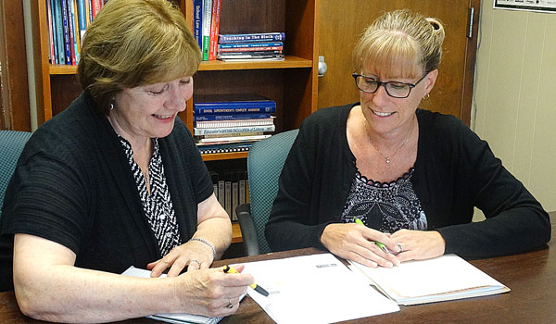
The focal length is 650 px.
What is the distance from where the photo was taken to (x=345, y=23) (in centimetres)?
315

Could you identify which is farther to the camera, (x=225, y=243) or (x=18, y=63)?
(x=18, y=63)

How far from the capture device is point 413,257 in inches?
60.8

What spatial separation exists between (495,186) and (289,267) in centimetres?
71

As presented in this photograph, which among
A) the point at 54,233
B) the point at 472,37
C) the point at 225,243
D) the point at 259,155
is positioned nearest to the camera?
the point at 54,233

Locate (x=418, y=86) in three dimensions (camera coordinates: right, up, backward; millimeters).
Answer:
(395, 213, -1828)

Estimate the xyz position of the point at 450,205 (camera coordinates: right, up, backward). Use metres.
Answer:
(0.52, -0.13, -1.94)

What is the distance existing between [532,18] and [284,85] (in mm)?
1183

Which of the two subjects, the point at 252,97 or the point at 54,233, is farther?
the point at 252,97

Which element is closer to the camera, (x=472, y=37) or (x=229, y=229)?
(x=229, y=229)

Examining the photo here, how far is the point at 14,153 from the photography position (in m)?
1.76

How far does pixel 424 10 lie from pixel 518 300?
2208mm

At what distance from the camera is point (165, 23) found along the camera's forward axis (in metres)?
1.49

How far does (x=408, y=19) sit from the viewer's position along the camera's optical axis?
1823 millimetres

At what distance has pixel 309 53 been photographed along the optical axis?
2.86m

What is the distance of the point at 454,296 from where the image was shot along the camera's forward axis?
1.37m

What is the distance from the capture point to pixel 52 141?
1445 millimetres

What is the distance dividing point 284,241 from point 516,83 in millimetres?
1839

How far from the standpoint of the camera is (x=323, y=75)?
10.4 ft

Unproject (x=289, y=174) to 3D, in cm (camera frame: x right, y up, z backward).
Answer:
(3, -4, -192)

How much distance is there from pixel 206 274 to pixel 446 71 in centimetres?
249

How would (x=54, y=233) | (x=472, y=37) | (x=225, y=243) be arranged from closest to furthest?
(x=54, y=233), (x=225, y=243), (x=472, y=37)

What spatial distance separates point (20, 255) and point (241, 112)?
1.71 meters
